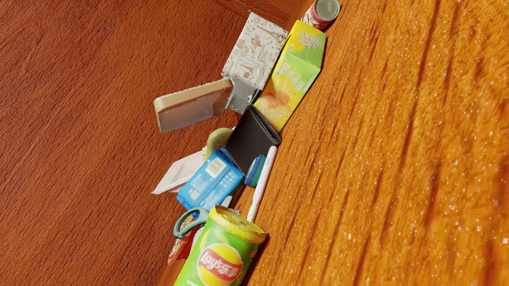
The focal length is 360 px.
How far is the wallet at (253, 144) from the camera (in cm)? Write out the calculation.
Edge pixels: (231, 158), (269, 123)
True size ≈ 9.5 cm
Apparent size = sqrt((269 - 231)^2 + (158 - 123)^2) = 52 px
Distance = focal length * true size / apparent size = 360 * 9.5 / 52 = 65.8 cm
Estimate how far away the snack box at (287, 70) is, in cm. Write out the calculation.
Edge pixels: (317, 29), (270, 123)
True size ≈ 20.5 cm
Apparent size = sqrt((317 - 270)^2 + (123 - 29)^2) = 105 px
Distance = focal length * true size / apparent size = 360 * 20.5 / 105 = 70.3 cm
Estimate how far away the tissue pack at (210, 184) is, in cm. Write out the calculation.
Edge pixels: (232, 161), (187, 210)
True size ≈ 14.0 cm
Apparent size = sqrt((232 - 187)^2 + (210 - 161)^2) = 67 px
Distance = focal length * true size / apparent size = 360 * 14.0 / 67 = 75.2 cm
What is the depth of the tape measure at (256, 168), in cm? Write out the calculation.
Edge pixels: (263, 154), (251, 187)
True size ≈ 6.1 cm
Apparent size = sqrt((263 - 251)^2 + (187 - 154)^2) = 35 px
Distance = focal length * true size / apparent size = 360 * 6.1 / 35 = 62.7 cm
